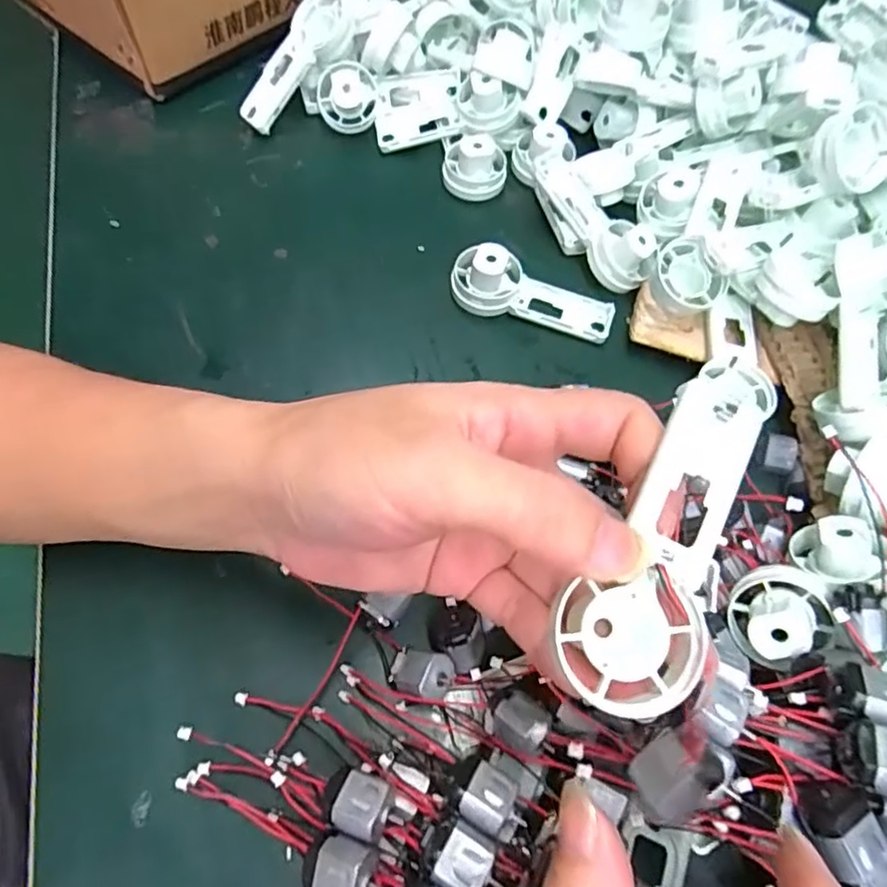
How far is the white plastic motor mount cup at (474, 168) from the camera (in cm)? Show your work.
Edges: (474, 134), (474, 202)
Actual size ≈ 4.3 cm
Size in the image = 202 − 134 = 68 px
Focal length ≈ 620 px
Distance = focal length × actual size ÷ size in the image = 620 × 4.3 ÷ 68 = 39.2 cm
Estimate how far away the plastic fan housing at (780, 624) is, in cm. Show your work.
Edges: (726, 619), (834, 619)
Actual size ≈ 4.3 cm
Size in the image = 834 − 726 = 108 px
Distance = focal length × actual size ÷ size in the image = 620 × 4.3 ÷ 108 = 24.7 cm
